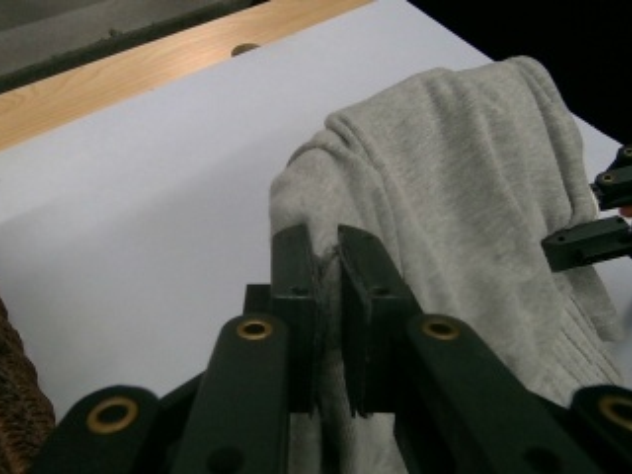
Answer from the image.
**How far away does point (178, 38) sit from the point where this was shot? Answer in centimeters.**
51.7 centimeters

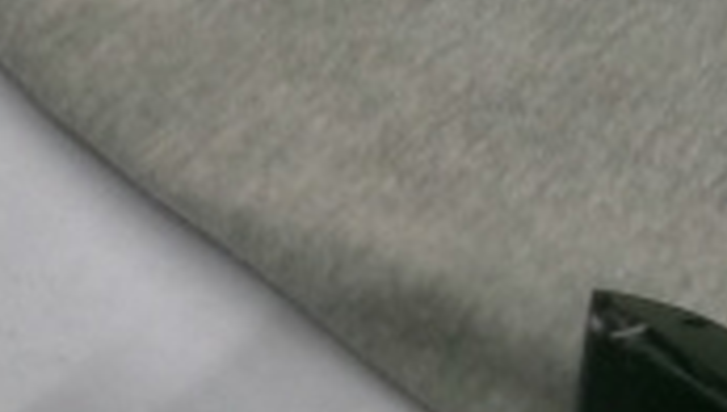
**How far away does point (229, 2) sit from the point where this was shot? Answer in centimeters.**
15.4 centimeters

